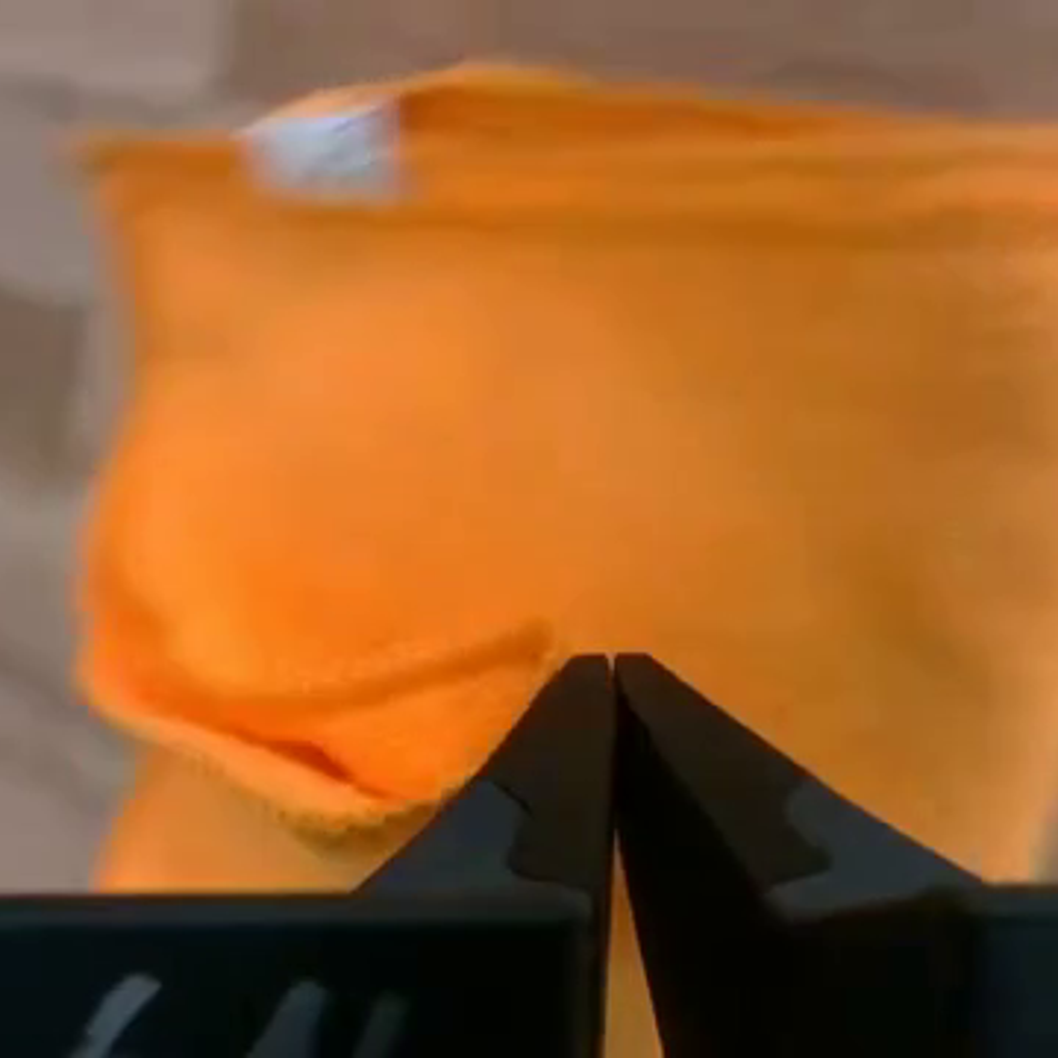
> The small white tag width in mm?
A gripper closing on the small white tag needs an opening of about 13 mm.
